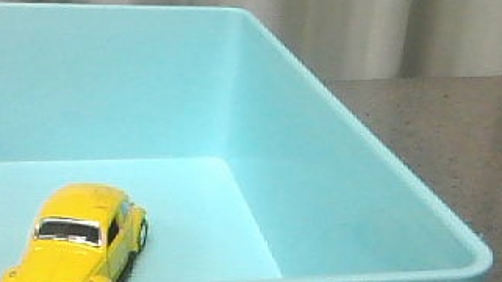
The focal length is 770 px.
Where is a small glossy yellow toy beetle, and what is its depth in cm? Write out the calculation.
Position in the image: (89, 229)
Endpoints: (34, 226), (120, 276)
Span in the image = sqrt((120 - 34)^2 + (276 - 226)^2) = 99 px
Real span ≈ 4.4 cm
Depth = focal length * real span / span in the image = 770 * 4.4 / 99 = 34.2 cm
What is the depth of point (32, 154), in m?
0.478
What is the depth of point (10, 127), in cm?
46.7
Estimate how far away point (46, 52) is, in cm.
45.3
